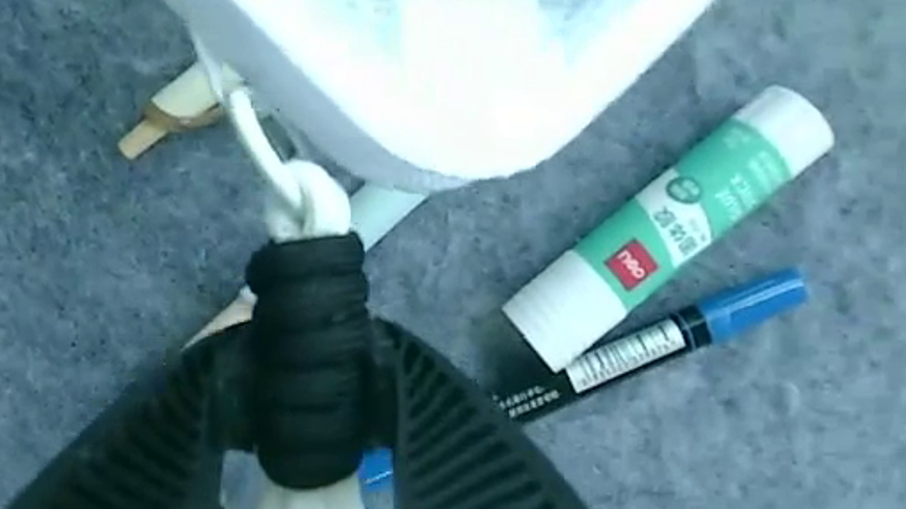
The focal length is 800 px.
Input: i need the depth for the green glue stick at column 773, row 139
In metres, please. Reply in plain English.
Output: The green glue stick at column 773, row 139 is at a depth of 0.18 metres.
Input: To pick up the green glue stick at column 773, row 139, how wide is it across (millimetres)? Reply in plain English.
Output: The green glue stick at column 773, row 139 is roughly 18 millimetres across.
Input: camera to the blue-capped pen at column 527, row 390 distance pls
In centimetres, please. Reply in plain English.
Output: The depth of the blue-capped pen at column 527, row 390 is 19 centimetres.
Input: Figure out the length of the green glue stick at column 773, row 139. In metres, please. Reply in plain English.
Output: Along its longest axis, the green glue stick at column 773, row 139 measures 0.08 metres.
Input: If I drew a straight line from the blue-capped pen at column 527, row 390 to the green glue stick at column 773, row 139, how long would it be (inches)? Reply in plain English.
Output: Measured point to point, the blue-capped pen at column 527, row 390 and the green glue stick at column 773, row 139 are 3 inches apart.
